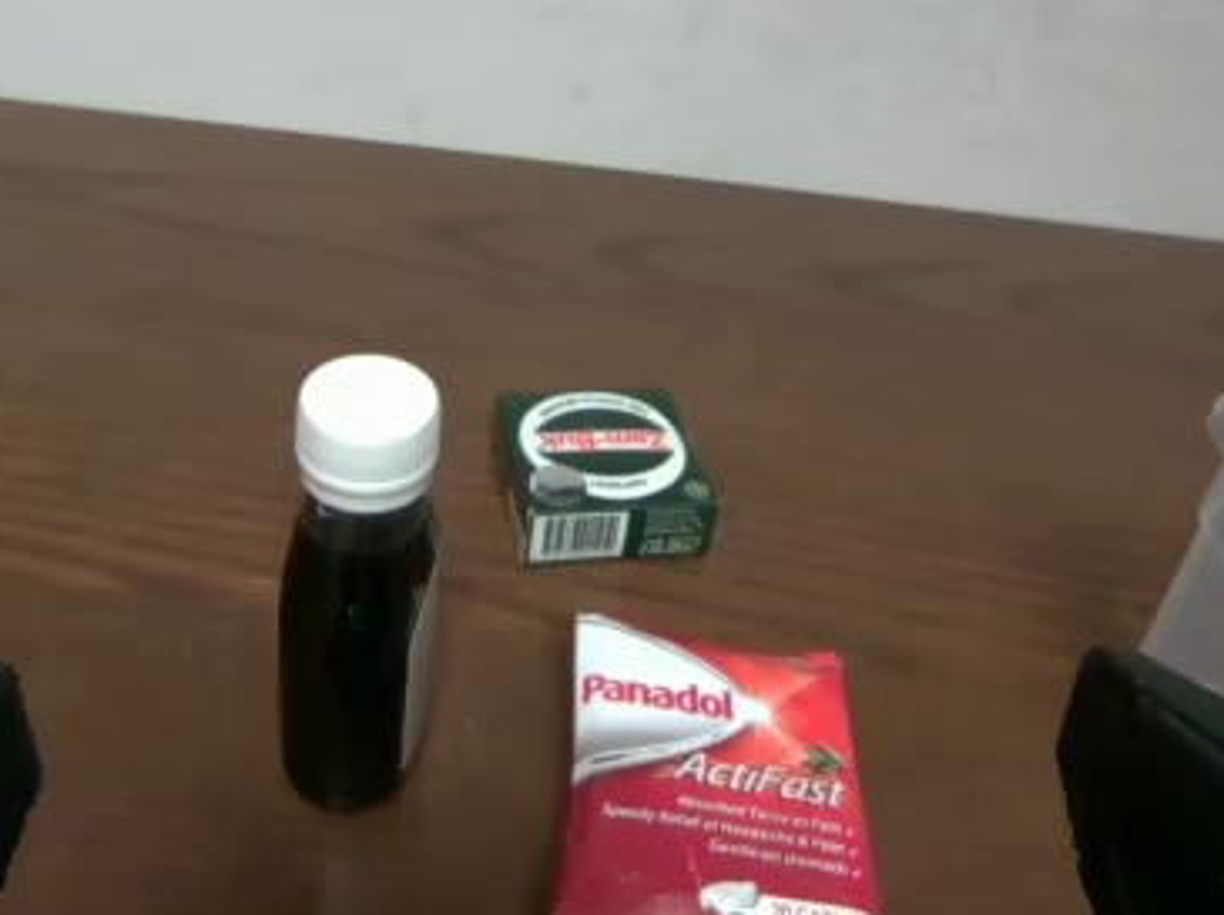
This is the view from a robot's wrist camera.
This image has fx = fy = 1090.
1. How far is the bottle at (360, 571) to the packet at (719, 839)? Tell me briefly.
Measured point to point, the bottle at (360, 571) and the packet at (719, 839) are 9.7 cm apart.
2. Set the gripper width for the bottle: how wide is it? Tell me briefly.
Measured across, the bottle comes to 3.3 cm.
